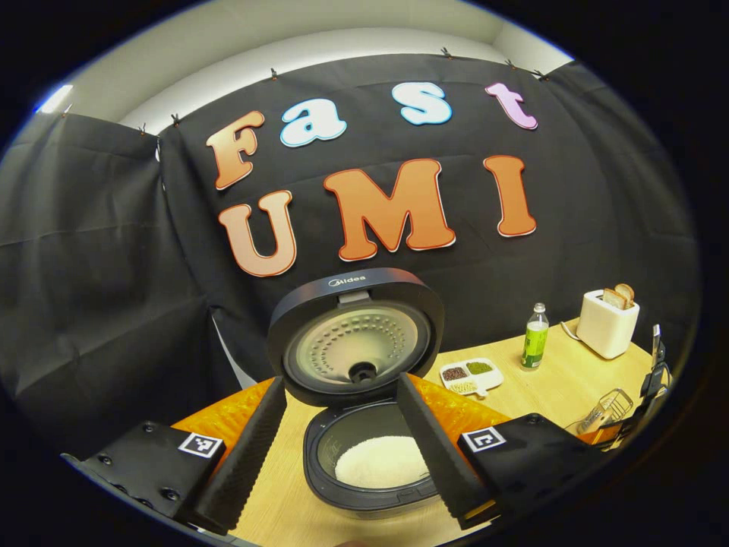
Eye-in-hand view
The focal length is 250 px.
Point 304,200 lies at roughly 71.5 cm from the camera.
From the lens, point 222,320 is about 91.3 cm away.
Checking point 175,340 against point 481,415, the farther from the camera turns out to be point 175,340.
